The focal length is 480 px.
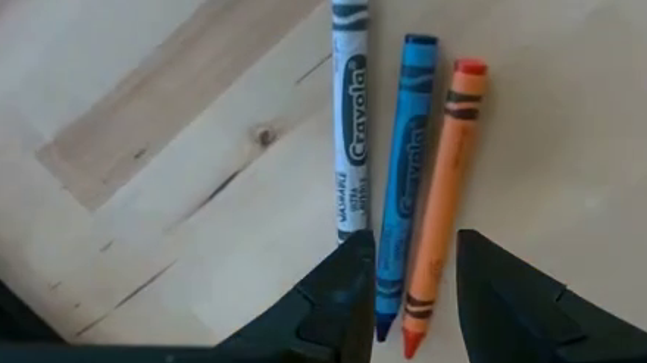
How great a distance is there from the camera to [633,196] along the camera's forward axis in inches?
4.57

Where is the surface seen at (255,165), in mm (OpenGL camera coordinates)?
(-19, 5, -141)

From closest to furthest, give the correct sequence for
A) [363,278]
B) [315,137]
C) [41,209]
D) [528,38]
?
[363,278], [528,38], [315,137], [41,209]

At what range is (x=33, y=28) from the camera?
143 mm

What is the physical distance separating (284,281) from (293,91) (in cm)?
6.0

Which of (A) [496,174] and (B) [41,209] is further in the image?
(B) [41,209]

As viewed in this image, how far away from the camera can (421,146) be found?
121 mm

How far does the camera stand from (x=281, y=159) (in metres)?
0.14

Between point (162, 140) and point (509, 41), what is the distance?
10.1 centimetres

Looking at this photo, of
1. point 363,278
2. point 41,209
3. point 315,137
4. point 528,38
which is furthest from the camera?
point 41,209

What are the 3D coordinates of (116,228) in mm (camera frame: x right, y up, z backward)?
(-66, -15, -161)

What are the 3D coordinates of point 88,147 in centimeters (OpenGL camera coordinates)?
(-7.1, 1.0, -15.3)

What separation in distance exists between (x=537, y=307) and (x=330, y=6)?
8.8cm

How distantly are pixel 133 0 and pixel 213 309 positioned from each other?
97 mm

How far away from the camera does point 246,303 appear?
0.16m

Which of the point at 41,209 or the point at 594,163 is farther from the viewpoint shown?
the point at 41,209

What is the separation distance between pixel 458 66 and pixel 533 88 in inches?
0.81

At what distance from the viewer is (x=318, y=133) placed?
132mm

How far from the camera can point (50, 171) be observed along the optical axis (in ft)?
0.52

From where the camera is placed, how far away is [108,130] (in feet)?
0.49

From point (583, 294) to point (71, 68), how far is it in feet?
0.53

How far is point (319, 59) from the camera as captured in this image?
0.410ft

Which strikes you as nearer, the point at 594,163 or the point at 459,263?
the point at 459,263
